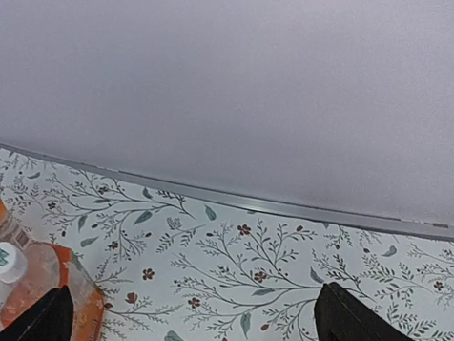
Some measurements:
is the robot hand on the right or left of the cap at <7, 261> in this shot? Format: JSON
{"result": "right"}

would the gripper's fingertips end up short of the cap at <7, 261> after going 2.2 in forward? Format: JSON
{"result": true}

